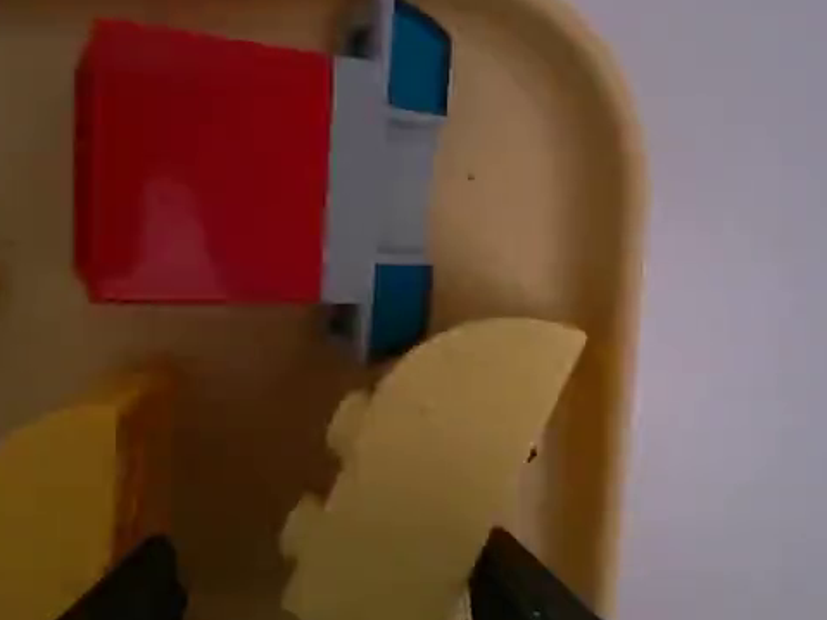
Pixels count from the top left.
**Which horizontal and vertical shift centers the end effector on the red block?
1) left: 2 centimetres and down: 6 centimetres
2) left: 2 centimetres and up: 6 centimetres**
2)

